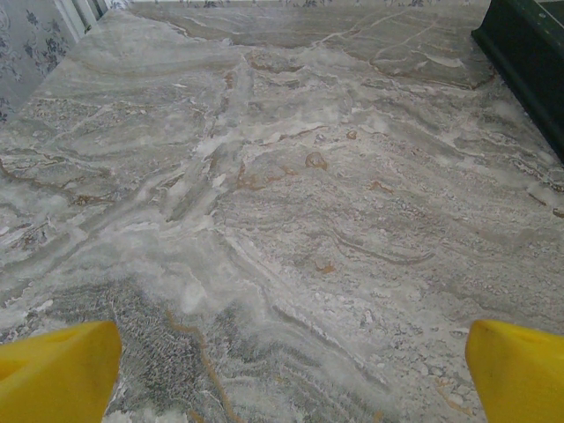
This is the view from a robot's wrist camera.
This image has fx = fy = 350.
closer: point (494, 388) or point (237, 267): point (494, 388)
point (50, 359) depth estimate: 7 cm
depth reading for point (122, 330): 16 cm
